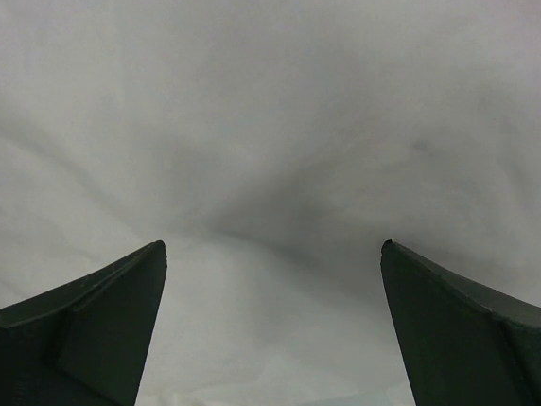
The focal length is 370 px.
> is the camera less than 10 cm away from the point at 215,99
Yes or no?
No.
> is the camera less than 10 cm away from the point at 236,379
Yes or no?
No.
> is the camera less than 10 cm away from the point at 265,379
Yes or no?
No.
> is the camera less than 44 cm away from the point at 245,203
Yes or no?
Yes.
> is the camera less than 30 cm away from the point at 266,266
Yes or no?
Yes.
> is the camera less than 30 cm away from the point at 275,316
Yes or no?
Yes.
